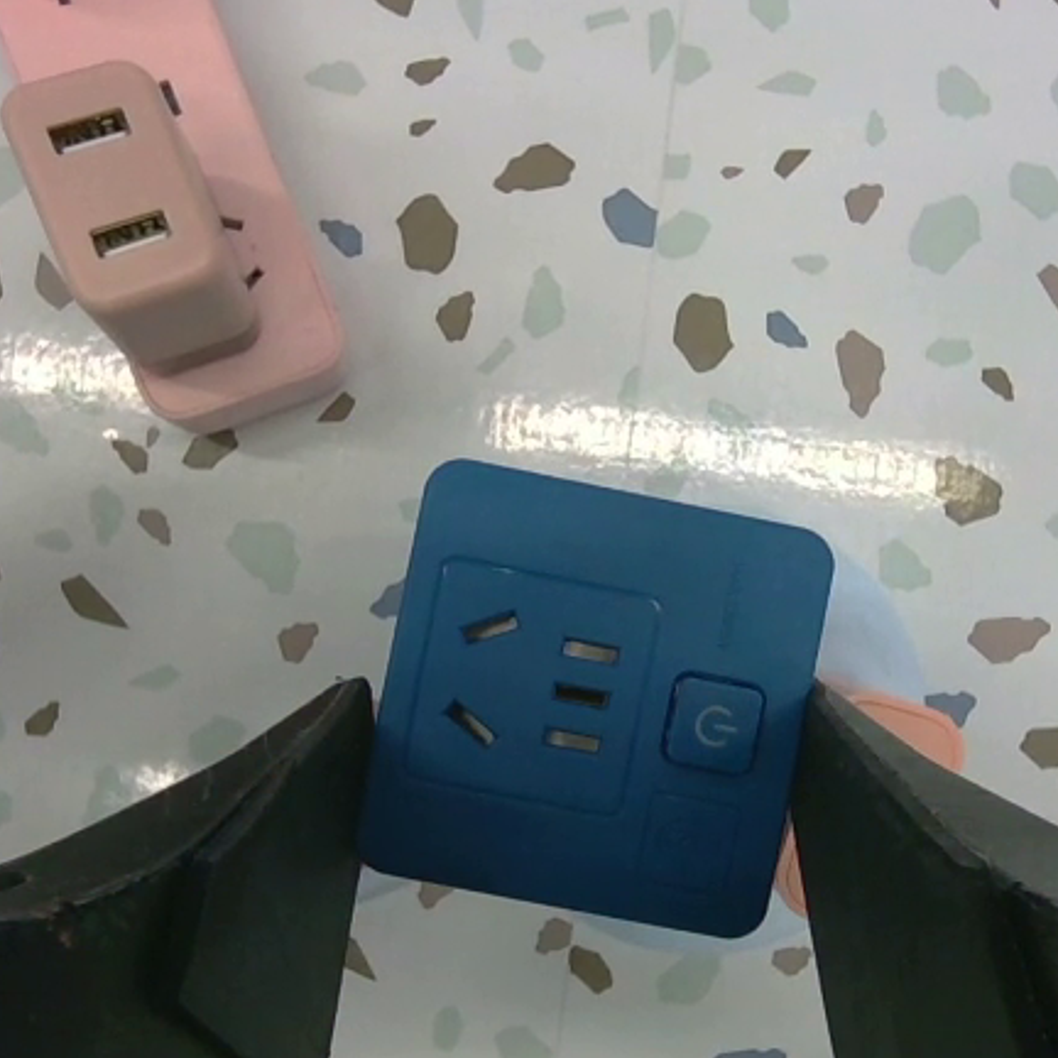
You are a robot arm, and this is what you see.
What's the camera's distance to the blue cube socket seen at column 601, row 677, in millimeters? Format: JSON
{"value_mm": 133}
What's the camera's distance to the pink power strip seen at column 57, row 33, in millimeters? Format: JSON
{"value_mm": 198}
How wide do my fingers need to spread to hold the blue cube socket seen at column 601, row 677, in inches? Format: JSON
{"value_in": 2.3}
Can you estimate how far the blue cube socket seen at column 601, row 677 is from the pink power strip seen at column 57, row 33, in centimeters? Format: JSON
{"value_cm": 18.2}
